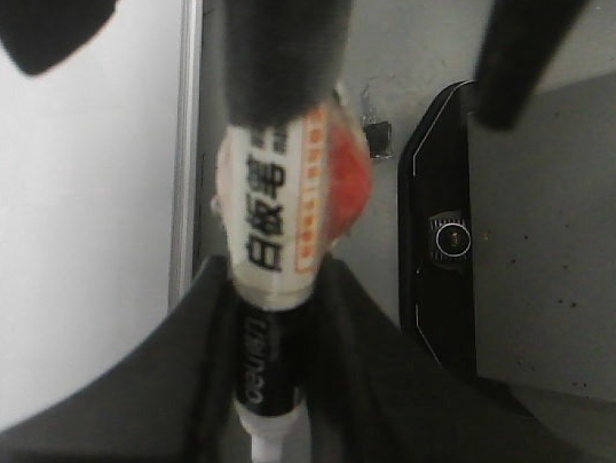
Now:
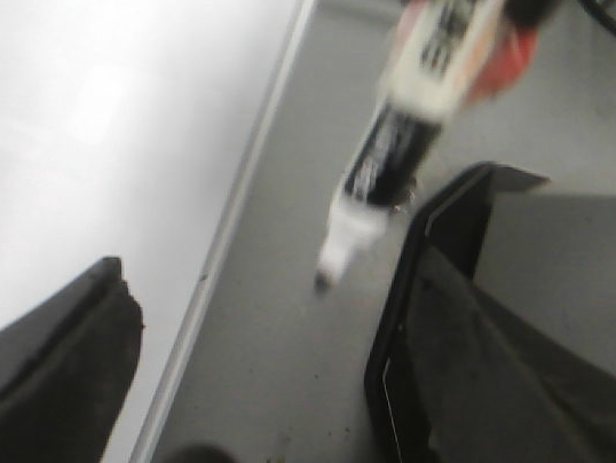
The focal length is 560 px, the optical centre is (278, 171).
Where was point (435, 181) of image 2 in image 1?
[409, 119]
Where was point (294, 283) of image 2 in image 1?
hidden
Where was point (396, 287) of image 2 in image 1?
[403, 233]
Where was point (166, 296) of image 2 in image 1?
hidden
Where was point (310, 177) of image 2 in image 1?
hidden
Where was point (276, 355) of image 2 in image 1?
hidden
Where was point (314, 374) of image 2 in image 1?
hidden
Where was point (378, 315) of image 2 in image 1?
[395, 266]
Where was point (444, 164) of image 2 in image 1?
[413, 99]
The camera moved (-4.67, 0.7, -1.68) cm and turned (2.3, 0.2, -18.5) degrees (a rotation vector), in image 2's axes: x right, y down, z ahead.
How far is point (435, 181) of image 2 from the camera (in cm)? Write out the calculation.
In image 1: (409, 119)
Lens distortion: small
Corrected for the turn = (409, 119) rotated by (-2.3, -0.2, 18.5) degrees = (413, 185)
Disparity in x = 413 - 435 = -22 px
Pixels from centre = 413 - 278 = 135 px
Depth = (focal length * move right - pixels from centre * move ahead) / disparity = (560 * (-4.67) - 135 * (-1.68)) / (-22) = (-2615.2 - (-226.8)) / (-22) = -2388.4 / (-22) = 108.6 cm
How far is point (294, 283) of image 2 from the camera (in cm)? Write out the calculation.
In image 1: hidden, so can't triangulate
Estimated depth ≈ 107.6 cm
